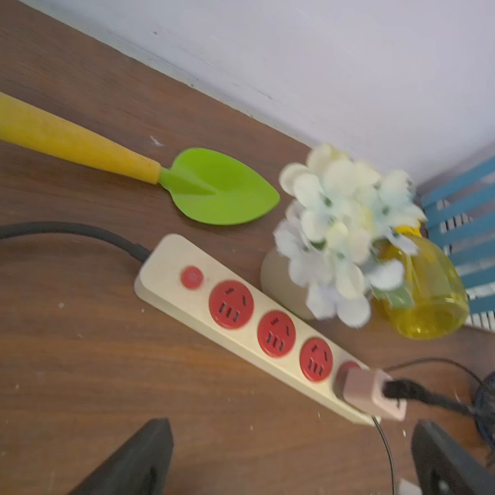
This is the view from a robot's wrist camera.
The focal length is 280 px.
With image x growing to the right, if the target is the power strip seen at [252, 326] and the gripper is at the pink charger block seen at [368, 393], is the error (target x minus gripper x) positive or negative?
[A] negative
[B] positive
A
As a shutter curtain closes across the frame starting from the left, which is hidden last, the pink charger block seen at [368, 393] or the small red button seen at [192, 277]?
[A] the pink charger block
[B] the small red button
A
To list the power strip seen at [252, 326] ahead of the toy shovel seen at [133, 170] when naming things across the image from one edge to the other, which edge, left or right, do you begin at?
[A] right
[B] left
A
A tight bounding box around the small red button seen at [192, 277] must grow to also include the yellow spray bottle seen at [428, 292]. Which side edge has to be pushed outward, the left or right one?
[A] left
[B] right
B
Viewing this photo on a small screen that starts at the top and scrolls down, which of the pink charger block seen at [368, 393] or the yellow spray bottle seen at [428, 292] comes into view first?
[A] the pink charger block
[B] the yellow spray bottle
B
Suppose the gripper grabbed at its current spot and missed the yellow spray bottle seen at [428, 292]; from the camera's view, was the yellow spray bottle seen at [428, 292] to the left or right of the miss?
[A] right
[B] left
A
